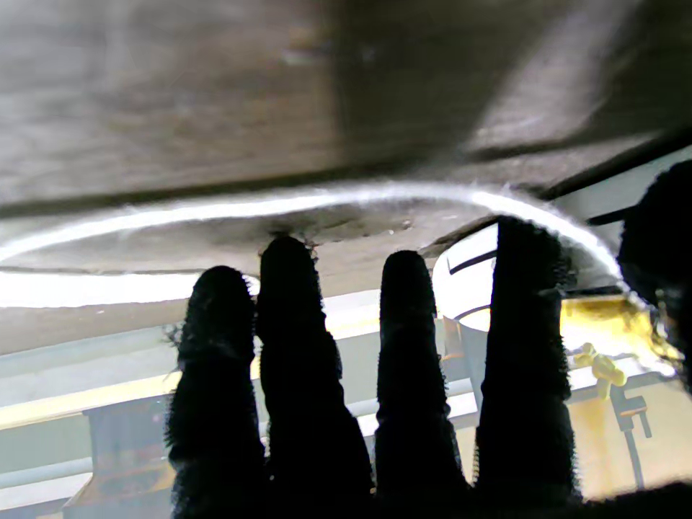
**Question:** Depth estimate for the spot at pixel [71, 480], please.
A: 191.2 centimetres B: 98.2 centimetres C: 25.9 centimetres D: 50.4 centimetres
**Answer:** D

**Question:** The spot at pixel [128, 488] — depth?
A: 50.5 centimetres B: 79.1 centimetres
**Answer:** A

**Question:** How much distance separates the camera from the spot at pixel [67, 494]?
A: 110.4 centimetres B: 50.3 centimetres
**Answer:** B

